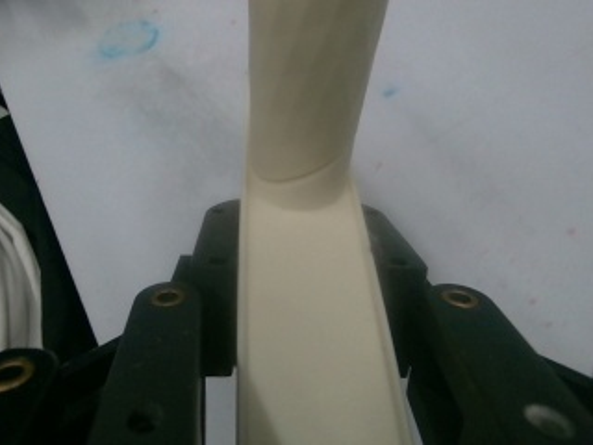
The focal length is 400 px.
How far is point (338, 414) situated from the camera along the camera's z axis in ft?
0.217

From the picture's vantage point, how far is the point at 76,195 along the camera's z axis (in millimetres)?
241

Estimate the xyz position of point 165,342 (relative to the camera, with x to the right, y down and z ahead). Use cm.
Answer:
(-2.0, 1.8, 5.9)

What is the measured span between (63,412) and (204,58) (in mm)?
284

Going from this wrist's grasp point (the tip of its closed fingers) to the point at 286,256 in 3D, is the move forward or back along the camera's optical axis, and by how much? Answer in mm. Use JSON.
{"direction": "back", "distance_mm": 28}

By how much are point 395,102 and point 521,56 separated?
94 mm

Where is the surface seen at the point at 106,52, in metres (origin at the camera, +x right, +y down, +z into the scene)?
(-0.150, -0.134, 0.304)

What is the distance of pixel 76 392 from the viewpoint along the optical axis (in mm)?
61

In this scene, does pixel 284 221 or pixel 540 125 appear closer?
pixel 284 221

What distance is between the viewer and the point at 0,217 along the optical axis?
0.287m

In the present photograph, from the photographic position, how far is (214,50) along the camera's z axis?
299mm

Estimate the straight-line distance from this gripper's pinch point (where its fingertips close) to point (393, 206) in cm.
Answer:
13.1

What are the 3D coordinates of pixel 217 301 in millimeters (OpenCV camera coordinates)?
(-15, 15, 77)

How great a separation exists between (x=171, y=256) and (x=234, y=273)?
5.92 inches

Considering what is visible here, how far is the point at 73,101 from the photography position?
0.281 metres

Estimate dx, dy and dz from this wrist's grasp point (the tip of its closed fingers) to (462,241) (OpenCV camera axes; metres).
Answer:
(0.088, 0.004, 0.107)

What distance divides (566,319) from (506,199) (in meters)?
0.067

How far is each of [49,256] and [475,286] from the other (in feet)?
0.917

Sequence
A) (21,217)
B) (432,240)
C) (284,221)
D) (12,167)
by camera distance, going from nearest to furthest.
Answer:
(284,221) < (432,240) < (21,217) < (12,167)

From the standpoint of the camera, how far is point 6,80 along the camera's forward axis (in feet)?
0.972

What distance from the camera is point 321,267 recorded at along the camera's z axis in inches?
3.29

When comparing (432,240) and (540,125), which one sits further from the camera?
(540,125)

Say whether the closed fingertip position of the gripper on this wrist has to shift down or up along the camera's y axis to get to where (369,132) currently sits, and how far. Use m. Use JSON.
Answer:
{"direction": "up", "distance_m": 0.062}

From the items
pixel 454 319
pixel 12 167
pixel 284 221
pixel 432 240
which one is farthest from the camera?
pixel 12 167

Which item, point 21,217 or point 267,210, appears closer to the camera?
point 267,210

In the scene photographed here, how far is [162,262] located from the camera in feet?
0.716

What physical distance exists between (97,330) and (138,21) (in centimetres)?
25.6
